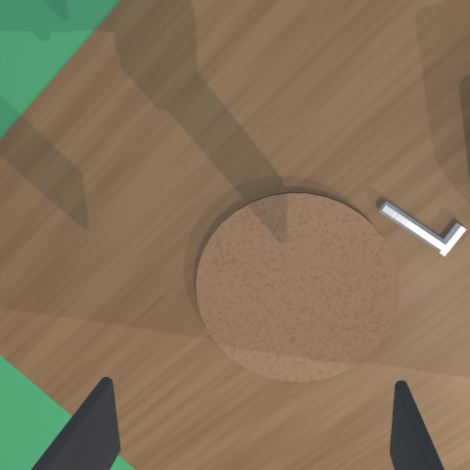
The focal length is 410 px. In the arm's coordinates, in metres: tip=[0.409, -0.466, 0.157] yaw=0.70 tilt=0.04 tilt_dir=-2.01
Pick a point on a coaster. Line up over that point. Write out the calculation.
Coaster: at (297, 286)
Spot straight below the gripper: (276, 300)
Gap right in the image ~ 0.008 m
Gap up in the image ~ 0.006 m
Image right, in the arm's axes = (cos(yaw), sin(yaw)) = (cos(0.70), sin(0.70)) = (0.765, 0.644)
Image up, in the arm's axes = (-sin(yaw), cos(yaw)) = (-0.644, 0.765)
Move = gap right * image right + gap up * image up = 0.008 * (0.765, 0.644) + 0.006 * (-0.644, 0.765) = (0.002, 0.010) m
New position = tip + move = (0.409, -0.466) + (0.002, 0.010) = (0.411, -0.456) m
Distance to move = sqrt(0.002**2 + 0.010**2) = 0.010 m
Lined up already (within 0.02 m)? 0.010 < 0.02, so yes
